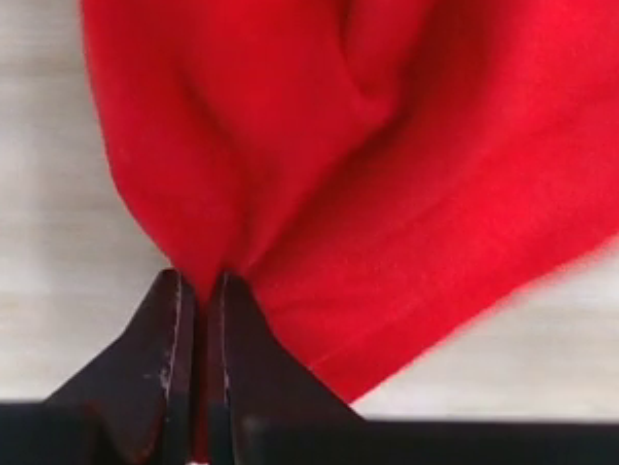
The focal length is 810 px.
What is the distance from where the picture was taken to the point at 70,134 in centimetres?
14.4

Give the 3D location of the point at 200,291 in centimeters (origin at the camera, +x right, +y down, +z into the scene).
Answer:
(-2.0, 1.1, 14.8)

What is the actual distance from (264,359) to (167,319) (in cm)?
2.2

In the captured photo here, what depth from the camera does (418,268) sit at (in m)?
0.16

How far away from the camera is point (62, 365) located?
166mm

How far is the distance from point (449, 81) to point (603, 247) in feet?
0.16

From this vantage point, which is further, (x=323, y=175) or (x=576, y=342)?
(x=576, y=342)

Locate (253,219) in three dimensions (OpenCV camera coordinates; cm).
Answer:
(-1.0, -0.3, 14.7)

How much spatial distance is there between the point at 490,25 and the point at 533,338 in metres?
0.07

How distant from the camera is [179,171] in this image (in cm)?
14.3

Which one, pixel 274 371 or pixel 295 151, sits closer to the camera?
pixel 274 371

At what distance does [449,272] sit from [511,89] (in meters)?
0.04

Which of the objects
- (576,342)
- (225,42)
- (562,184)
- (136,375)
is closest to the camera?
(136,375)

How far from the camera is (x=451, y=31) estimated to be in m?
0.14

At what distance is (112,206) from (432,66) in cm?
6.4

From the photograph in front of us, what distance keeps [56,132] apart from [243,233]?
39mm

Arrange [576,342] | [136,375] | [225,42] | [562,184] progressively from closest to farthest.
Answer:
[136,375] < [225,42] < [562,184] < [576,342]

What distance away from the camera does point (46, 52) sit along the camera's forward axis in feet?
0.45

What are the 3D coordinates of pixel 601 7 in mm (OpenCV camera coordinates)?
(49, -38, 140)

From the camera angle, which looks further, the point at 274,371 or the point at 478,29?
the point at 478,29

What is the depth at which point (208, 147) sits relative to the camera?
143 mm

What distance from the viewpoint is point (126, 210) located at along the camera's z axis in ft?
0.50

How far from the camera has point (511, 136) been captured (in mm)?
147
